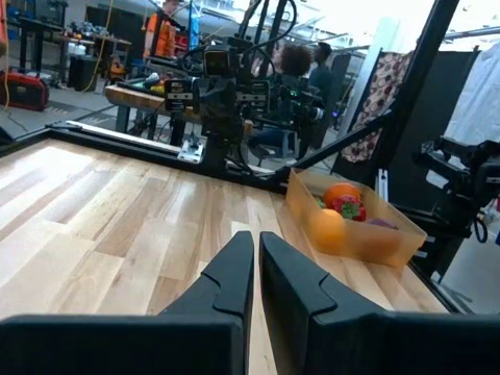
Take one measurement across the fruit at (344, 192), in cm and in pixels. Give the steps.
Physical span ≈ 7.5 cm
Edge pixels: (323, 198), (357, 189)
Span in pixels = √((357 − 323)² + (198 − 189)²) = 35 px
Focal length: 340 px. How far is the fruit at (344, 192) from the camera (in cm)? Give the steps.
Distance from the camera = focal length × physical span ÷ span in pixels = 340 × 7.5 ÷ 35 = 72.9 cm
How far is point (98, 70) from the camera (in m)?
4.749
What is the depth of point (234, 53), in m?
0.578
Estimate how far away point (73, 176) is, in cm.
57.9
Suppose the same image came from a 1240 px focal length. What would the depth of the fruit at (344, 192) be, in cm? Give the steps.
Distance from the camera = focal length × physical span ÷ span in pixels = 1240 × 7.5 ÷ 35 = 265.7 cm
